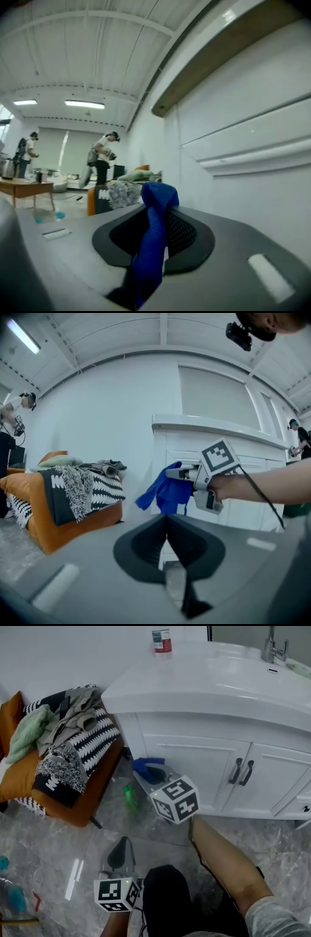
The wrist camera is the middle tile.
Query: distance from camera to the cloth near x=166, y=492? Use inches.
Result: 10.8
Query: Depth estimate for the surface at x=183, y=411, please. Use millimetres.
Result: 1034
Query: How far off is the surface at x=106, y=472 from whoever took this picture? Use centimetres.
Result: 52.4
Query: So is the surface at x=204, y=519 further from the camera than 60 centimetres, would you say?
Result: no
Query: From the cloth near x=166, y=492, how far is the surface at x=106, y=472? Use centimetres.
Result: 41.4
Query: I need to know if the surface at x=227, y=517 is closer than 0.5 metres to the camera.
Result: yes
